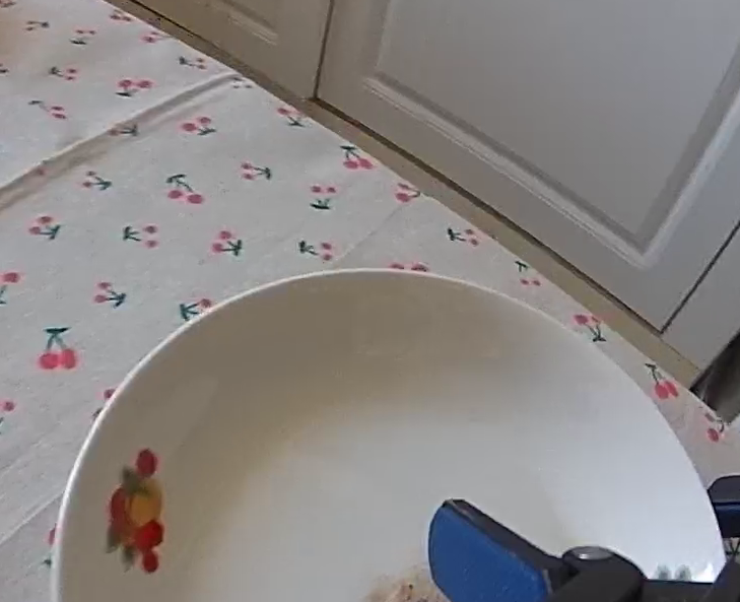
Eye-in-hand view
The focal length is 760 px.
Prompt: how about the spot at (309, 532), is it farther than 9 centimetres from the camera
(Y/N)
Response: Y

Prompt: How far away does the spot at (89, 246) sit from the point where this was shot? Roughly is fine. Don't use digits.
Response: Twenty-five centimetres

Prompt: How far apart are the spot at (89, 246) and the spot at (449, 495) in real space, point to point? Roughly is fine. Don't use digits.
Response: Fifteen centimetres

Prompt: Determine whether the spot at (95, 479) or the spot at (449, 495) is closer to the camera.
Response: The spot at (95, 479)

Prompt: depth of the spot at (0, 410) relative to the spot at (563, 572), how much more
Roughly is fine. Don't use digits.
Response: Ten centimetres

